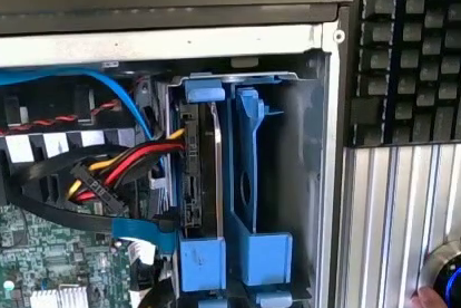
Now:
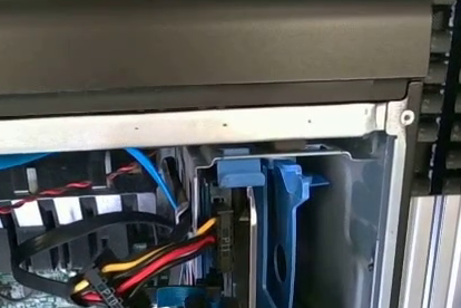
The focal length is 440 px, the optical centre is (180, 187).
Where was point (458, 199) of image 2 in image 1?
[410, 151]
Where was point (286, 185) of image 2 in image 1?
[246, 110]
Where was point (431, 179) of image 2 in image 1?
[383, 130]
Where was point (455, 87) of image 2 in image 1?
[400, 45]
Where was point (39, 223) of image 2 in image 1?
[30, 159]
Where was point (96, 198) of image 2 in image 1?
[81, 133]
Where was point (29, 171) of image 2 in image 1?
[21, 109]
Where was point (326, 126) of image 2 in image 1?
[273, 44]
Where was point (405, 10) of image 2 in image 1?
out of view
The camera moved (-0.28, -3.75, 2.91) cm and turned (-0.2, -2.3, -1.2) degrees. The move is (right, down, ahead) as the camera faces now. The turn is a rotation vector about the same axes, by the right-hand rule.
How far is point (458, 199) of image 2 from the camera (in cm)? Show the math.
Match in image 1: (410, 151)
Lens distortion: small
Without the rotation = (410, 151) rotated by (0.2, 2.3, 1.2) degrees = (434, 154)
Parallax in y = 154 − 199 = -45 px
Pixels from centre = 154 − 187 = -33 px
Depth = (focal length × move down − pixels from centre × move ahead) / parallax = (440 × (-3.75) − (-33) × 2.91) / (-45) = (-1650 − (-96.03)) / (-45) = -1553.97 / (-45) = 34.5 cm
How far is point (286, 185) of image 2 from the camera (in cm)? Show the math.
Match in image 1: (246, 110)
Lens distortion: small
Without the rotation = (246, 110) rotated by (0.2, 2.3, 1.2) degrees = (266, 109)
Parallax in y = 109 − 185 = -76 px
Pixels from centre = 109 − 187 = -78 px
Depth = (focal length × move down − pixels from centre × move ahead) / parallax = (440 × (-3.75) − (-78) × 2.91) / (-76) = (-1650 − (-226.98)) / (-76) = -1423.02 / (-76) = 18.7 cm
